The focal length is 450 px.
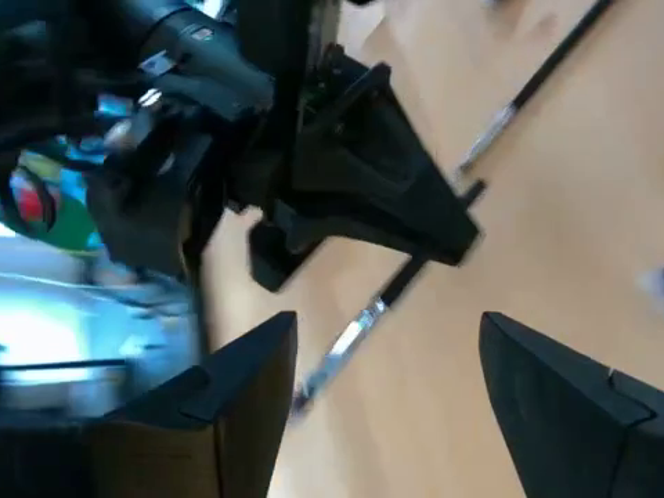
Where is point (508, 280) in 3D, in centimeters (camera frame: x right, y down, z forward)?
(10.0, 1.8, 24.8)

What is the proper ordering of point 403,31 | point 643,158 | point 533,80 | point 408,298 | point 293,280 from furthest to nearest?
point 293,280
point 403,31
point 408,298
point 533,80
point 643,158

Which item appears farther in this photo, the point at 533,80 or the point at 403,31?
the point at 403,31

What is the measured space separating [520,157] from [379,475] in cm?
22.7

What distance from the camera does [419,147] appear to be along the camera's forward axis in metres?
0.18

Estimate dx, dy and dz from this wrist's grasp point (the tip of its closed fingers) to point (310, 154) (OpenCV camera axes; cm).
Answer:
(-2.3, -5.7, 6.5)

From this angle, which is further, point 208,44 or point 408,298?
point 408,298

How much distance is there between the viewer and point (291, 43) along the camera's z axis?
0.488 ft

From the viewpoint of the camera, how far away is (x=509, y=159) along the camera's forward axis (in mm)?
258

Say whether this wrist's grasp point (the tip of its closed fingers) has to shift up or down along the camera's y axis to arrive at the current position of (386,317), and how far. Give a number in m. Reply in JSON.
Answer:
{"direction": "down", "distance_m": 0.029}

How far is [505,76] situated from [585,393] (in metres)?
0.25

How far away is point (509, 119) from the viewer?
0.26 m

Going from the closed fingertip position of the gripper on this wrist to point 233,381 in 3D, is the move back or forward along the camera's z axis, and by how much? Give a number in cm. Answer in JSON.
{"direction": "back", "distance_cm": 4.1}

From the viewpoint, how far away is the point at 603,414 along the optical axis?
2.44 inches

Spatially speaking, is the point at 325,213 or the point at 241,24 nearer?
the point at 241,24

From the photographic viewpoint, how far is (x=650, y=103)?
202 millimetres

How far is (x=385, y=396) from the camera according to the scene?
1.021 ft

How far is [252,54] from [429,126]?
0.598ft

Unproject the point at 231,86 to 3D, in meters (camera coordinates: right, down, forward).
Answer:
(-0.039, -0.064, 0.178)

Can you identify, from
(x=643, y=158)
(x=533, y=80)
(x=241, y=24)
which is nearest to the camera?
(x=241, y=24)

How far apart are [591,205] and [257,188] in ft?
0.54

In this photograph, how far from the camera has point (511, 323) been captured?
0.10 m

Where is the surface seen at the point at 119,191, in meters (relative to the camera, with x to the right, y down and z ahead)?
(-0.073, -0.020, 0.158)

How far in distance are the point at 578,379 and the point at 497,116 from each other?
0.760 feet

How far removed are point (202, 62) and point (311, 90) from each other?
0.170ft

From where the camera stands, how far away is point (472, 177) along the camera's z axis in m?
0.28

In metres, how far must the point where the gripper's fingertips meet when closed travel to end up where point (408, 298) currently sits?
0.20
